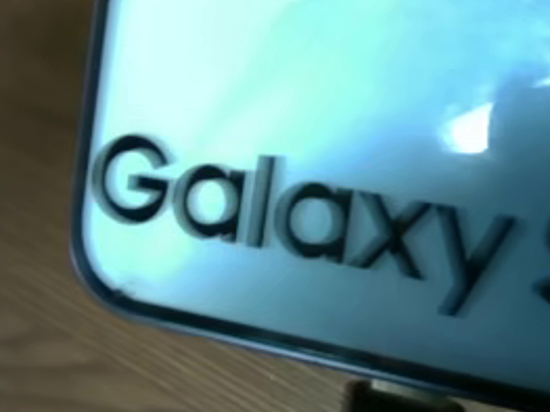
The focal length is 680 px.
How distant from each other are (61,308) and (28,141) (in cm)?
8.1

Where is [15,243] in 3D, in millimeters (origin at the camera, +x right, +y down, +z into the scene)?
(-115, 18, 331)

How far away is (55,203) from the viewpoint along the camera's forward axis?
0.33 metres

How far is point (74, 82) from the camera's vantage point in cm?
33.6

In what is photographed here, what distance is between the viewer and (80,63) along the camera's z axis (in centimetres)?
33.7

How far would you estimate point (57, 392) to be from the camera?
0.31 metres

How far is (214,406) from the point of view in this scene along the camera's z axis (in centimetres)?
28.0

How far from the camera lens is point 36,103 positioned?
13.48 inches

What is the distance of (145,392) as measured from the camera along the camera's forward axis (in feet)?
0.96

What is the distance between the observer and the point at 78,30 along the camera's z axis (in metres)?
0.34

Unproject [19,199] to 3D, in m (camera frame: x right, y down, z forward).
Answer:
(-0.114, -0.002, 0.335)

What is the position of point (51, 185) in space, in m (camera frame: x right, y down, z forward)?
(-0.099, -0.009, 0.330)

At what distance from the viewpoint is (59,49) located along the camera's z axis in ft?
1.13
